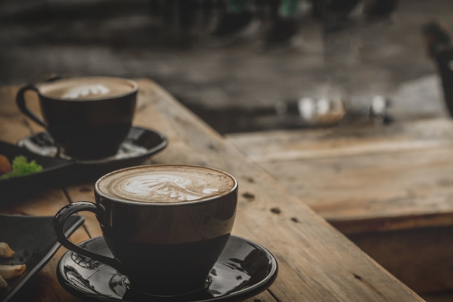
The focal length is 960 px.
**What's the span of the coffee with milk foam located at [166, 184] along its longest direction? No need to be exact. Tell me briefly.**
It's about 10 centimetres long.

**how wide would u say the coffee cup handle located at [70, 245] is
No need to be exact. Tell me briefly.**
Probably around 3 centimetres.

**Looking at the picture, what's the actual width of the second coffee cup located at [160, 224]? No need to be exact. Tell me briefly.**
Somewhere near 12 centimetres.

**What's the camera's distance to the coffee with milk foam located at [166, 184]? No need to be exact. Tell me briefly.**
Maybe 66 centimetres.

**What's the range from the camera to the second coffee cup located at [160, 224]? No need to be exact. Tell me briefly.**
That's 62 centimetres.

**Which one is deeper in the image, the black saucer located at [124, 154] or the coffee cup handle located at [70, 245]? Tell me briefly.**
Farther: the black saucer

